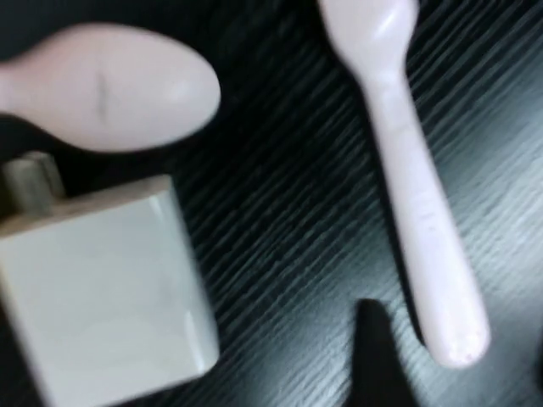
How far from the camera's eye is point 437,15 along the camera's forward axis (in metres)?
0.152

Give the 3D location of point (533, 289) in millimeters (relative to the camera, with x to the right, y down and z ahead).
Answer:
(91, 27, 177)

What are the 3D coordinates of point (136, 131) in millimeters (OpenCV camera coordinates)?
(-36, -22, 141)

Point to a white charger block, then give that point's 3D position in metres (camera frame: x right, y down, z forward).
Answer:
(103, 289), at (-0.042, 0.020, 0.130)

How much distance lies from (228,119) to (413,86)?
0.057 meters

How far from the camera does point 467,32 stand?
154 millimetres

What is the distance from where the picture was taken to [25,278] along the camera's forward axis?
0.418 ft

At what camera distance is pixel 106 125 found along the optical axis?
0.139 m

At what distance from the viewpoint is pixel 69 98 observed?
13.6 centimetres

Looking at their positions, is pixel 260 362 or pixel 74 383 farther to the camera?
pixel 74 383

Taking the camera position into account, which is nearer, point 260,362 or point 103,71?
point 260,362

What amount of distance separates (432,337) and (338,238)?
0.044 meters

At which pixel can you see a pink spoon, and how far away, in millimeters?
[120, 85], 136 millimeters

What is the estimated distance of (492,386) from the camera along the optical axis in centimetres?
18.4

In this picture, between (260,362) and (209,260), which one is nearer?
(260,362)

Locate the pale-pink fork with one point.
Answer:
(416, 187)

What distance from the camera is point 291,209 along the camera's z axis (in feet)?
0.523

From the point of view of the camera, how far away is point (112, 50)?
5.34 inches

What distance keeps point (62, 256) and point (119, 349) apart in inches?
1.12

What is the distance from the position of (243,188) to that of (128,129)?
3.8cm
